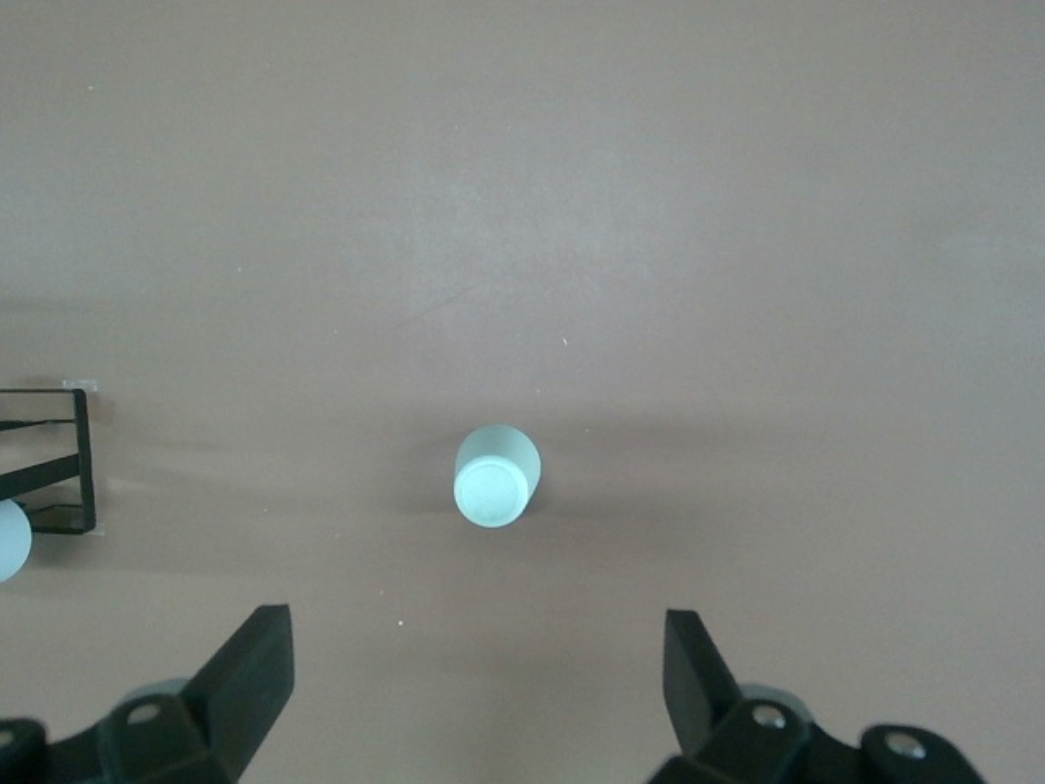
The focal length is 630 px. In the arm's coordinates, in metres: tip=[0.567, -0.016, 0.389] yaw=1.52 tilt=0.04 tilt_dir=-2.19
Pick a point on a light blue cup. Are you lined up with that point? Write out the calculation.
Light blue cup: pixel (498, 461)
Going straight down, the gripper lands at: (523, 419)
Gap right in the picture ≈ -0.017 m
Gap up in the picture ≈ -0.020 m
Picture right, in the arm's axes = (cos(yaw), sin(yaw)) = (cos(1.52), sin(1.52)) = (0.051, 0.999)
Picture up, in the arm's axes = (-sin(yaw), cos(yaw)) = (-0.999, 0.051)
Move = gap right × picture right + gap up × picture up = -0.017 × (0.051, 0.999) + (-0.020) × (-0.999, 0.051) = (0.019, -0.018) m
New position = tip + move = (0.567, -0.016) + (0.019, -0.018) = (0.586, -0.034) m
Distance to move = √(0.019² + (-0.018)²) = 0.026 m
Lined up (within 0.02 m)? 0.026 ≥ 0.02, so no
